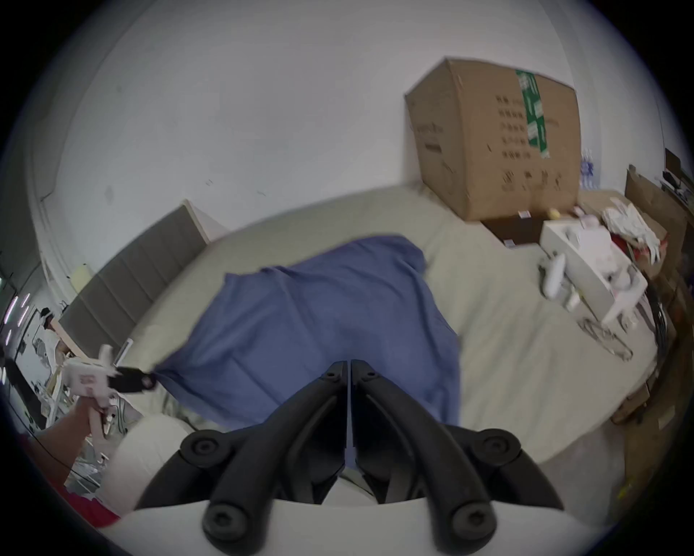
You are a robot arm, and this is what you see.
Would the point at (x=466, y=271) be more than 20cm from the camera in this shot? True or false?
=> True.
Would the point at (x=346, y=299) be more than 23cm from the camera in this shot? True or false?
=> True.
Would the point at (x=435, y=199) be more than 100cm from the camera in this shot? True or false?
=> False.
Would the point at (x=449, y=420) be more than 40cm from the camera in this shot? True or false?
=> False.
Would the point at (x=196, y=276) be more than 40cm from the camera in this shot? True or false?
=> True.
Would the point at (x=210, y=368) be more than 54cm from the camera in this shot? True or false?
=> False.
How much is the distance from the point at (x=346, y=299) to the point at (x=196, y=276) in centimetres?
=> 83.3
How far does the point at (x=246, y=133) lie from the point of view of this shot in centimetres?
=> 87.9
